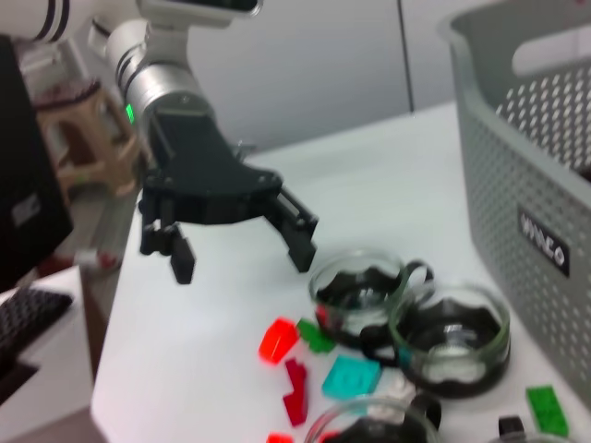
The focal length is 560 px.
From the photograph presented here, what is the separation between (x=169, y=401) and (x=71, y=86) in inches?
85.32

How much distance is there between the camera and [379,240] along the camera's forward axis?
526 millimetres

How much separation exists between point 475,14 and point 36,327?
0.761 meters

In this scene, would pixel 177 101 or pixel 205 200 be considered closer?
pixel 205 200

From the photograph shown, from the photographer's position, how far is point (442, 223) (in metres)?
0.526

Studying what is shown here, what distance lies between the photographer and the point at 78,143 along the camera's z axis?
249.6cm

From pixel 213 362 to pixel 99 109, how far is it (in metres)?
2.097

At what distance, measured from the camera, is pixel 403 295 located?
38.8cm

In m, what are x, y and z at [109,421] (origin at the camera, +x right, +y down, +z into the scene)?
(-0.141, 0.145, 0.416)

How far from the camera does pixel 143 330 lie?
1.623ft

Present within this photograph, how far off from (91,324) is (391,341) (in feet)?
2.168

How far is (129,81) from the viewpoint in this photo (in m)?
0.432

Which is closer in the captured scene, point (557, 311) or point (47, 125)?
point (557, 311)

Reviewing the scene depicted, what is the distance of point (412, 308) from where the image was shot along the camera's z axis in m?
0.391

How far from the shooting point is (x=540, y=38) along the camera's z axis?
449 millimetres

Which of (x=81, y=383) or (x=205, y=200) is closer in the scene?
(x=205, y=200)

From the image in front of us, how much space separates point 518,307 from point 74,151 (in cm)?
246.4

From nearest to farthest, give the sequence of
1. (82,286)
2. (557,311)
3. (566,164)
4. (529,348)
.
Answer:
(557,311) → (529,348) → (566,164) → (82,286)

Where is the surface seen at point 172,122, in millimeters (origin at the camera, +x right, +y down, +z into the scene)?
(-93, -74, 404)

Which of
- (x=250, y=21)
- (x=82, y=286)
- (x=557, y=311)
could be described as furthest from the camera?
(x=82, y=286)

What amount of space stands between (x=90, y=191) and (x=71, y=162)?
0.503 feet

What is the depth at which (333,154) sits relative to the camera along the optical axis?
2.313ft

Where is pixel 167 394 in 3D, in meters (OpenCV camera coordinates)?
(-0.101, 0.128, 0.426)
